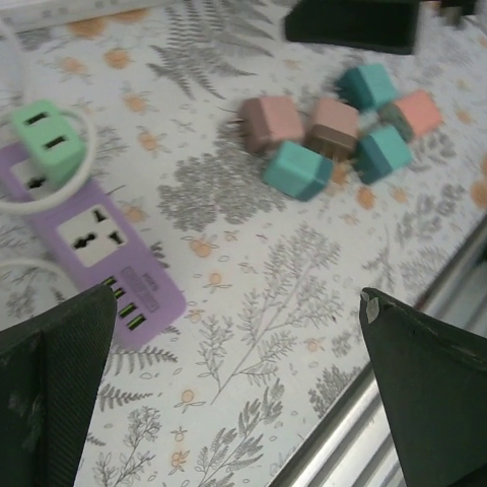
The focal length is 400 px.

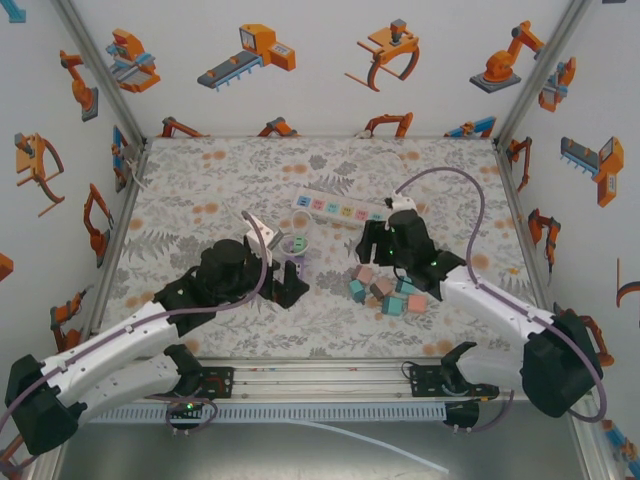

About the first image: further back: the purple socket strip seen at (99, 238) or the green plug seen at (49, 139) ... the purple socket strip
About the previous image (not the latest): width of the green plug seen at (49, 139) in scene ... 1 inch
